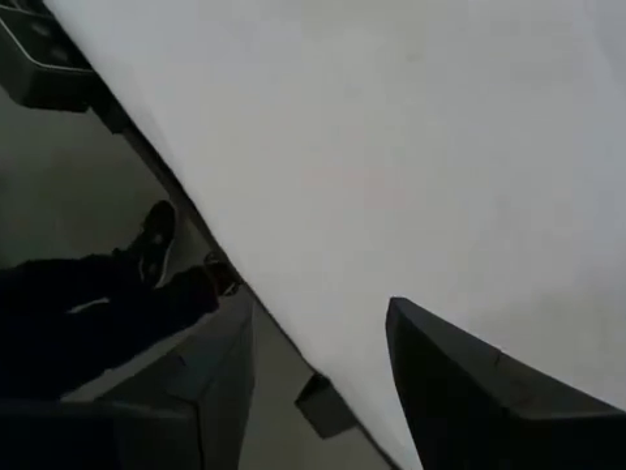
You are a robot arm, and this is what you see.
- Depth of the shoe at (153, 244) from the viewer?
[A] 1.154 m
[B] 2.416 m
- A
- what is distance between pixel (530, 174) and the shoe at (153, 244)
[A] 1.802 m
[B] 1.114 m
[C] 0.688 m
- B
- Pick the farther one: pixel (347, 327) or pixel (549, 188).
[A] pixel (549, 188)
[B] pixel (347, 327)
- B
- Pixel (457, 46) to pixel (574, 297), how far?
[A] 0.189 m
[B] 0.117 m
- B
